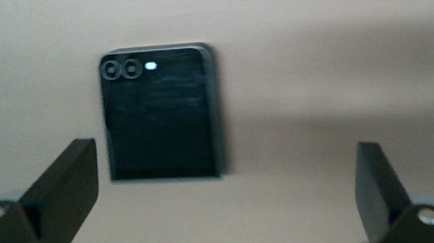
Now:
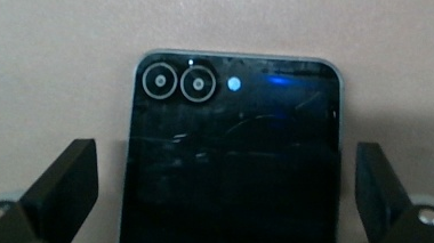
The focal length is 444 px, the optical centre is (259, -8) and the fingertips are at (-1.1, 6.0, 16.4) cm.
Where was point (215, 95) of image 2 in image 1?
[141, 73]
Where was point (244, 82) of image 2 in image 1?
[156, 64]
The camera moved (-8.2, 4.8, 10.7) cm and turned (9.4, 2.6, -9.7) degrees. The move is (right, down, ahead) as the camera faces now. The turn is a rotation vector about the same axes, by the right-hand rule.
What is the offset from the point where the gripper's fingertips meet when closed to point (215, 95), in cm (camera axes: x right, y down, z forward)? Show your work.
Same point in image 1: (141, 73)
Lens distortion: small
Corrected for the turn = (141, 73) rotated by (-9.4, -2.6, 9.7) degrees = (95, 128)
Disparity in x = 95 − 215 = -120 px
Pixels from centre = 95 − 259 = -164 px
Depth = (focal length × move right − pixels from centre × move ahead) / disparity = (444 × (-8.2) − (-164) × 10.7) / (-120) = (-3640.8 − (-1754.8)) / (-120) = -1886 / (-120) = 15.7 cm
Right of the camera = (x − centre x) × depth / focal length = (215 − 259) × 15.7 / 444 = -1.6 cm
Down from the camera = (y − centre y) × depth / focal length = (95 − (-8)) × 15.7 / 444 = 3.6 cm
From the fingertips = (right, down, depth) − fingertips = (-1.6, 3.6, 15.7) − (-1.1, 6.0, 16.4) = (-0.5, -2.4, -0.7) cm
If I closed now, would that point be between the fingertips? no
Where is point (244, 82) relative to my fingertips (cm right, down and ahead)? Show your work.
Same point in image 1: (156, 64)
Lens distortion: small
Corrected for the turn = (156, 64) rotated by (-9.4, -2.6, 9.7) degrees = (113, 121)
Disparity in x = 113 − 244 = -131 px
Pixels from centre = 113 − 259 = -146 px
Depth = (focal length × move right − pixels from centre × move ahead) / disparity = (444 × (-8.2) − (-146) × 10.7) / (-131) = (-3640.8 − (-1562.2)) / (-131) = -2078.6 / (-131) = 15.9 cm
Right of the camera = (x − centre x) × depth / focal length = (244 − 259) × 15.9 / 444 = -0.5 cm
Down from the camera = (y − centre y) × depth / focal length = (82 − (-8)) × 15.9 / 444 = 3.2 cm
From the fingertips = (right, down, depth) − fingertips = (-0.5, 3.2, 15.9) − (-1.1, 6.0, 16.4) = (0.6, -2.8, -0.5) cm
If I closed now, would that point be between the fingertips? no
